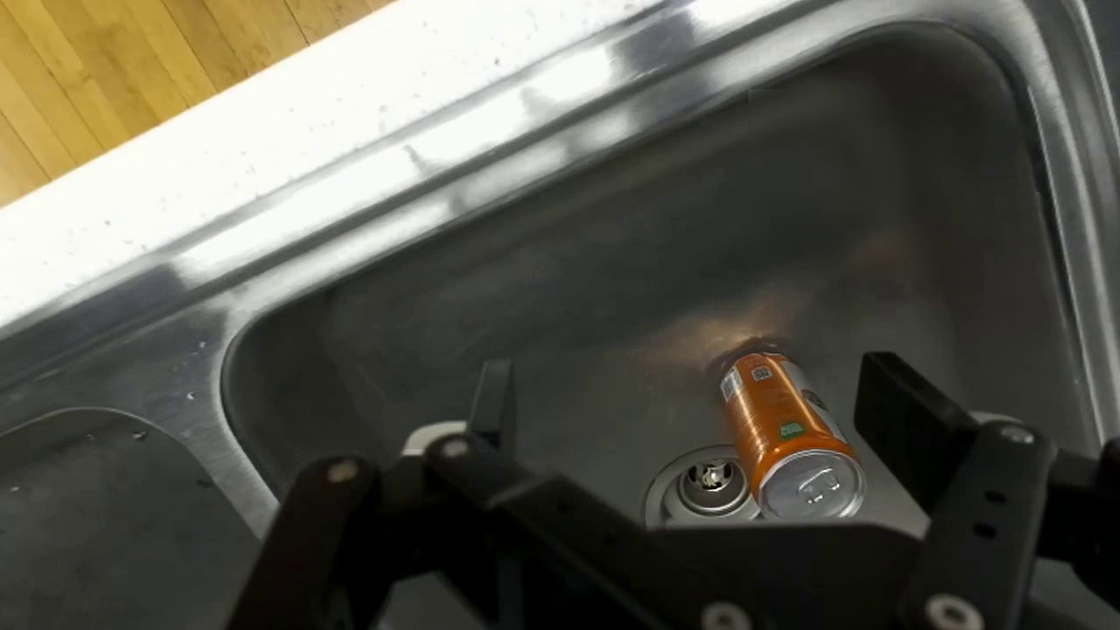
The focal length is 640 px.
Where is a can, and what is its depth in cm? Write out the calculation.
Location: (799, 460)
Endpoints: (739, 455), (834, 422)
Size in pixels = √((834 - 739)² + (455 - 422)²) = 101 px
Physical size ≈ 5.3 cm
Depth = focal length · physical size / size in pixels = 640 · 5.3 / 101 = 33.6 cm
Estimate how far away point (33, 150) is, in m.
1.120
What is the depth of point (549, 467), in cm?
44.7
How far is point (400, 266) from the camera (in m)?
0.387
